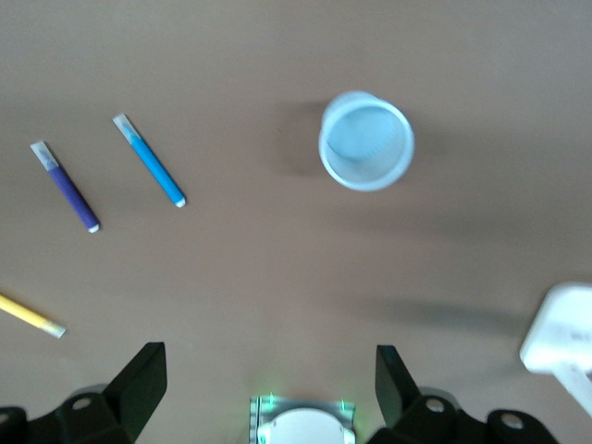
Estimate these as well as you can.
Do you think the white box @ (560, 342) or the blue cup @ (367, 142) is closer to the camera? blue cup
How far away does pixel (479, 380) sit from the point where this was shot, in inches? No need to be exact. 25
How much distance lies between the white box @ (560, 342) and the blue cup @ (367, 142), point to point, in inches? No need to be exact. 18
Tell which is farther away: pixel (429, 94) or pixel (359, 244). pixel (359, 244)
Is pixel (240, 74) less than 7 inches away from where the picture was taken? Yes or no? no
i need the depth for pixel (283, 210)
Report lengths in inches. No need to be exact. 19
